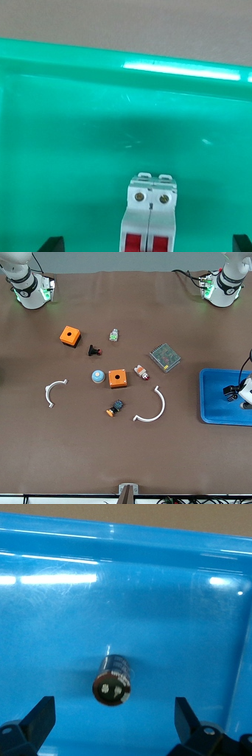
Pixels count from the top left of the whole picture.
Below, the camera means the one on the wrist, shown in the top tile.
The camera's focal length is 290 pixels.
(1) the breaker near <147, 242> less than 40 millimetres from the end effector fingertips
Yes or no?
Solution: Yes
